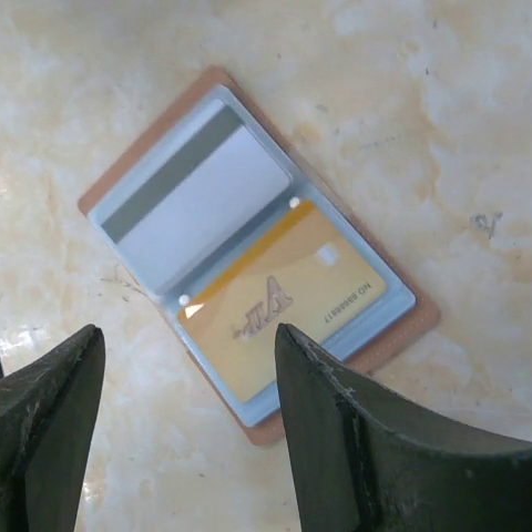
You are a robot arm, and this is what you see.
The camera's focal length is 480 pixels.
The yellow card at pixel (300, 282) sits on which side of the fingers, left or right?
right

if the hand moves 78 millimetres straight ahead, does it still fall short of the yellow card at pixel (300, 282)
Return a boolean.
false

